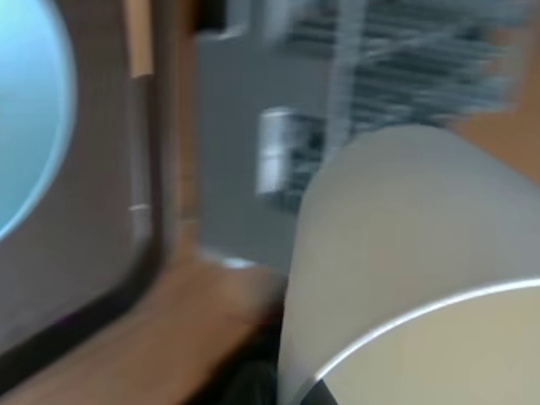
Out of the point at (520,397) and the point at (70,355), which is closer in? The point at (520,397).
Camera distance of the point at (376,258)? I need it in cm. 8.1 cm.
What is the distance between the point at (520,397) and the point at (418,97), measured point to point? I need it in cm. 47.1 cm.
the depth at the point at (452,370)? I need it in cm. 12.4 cm.
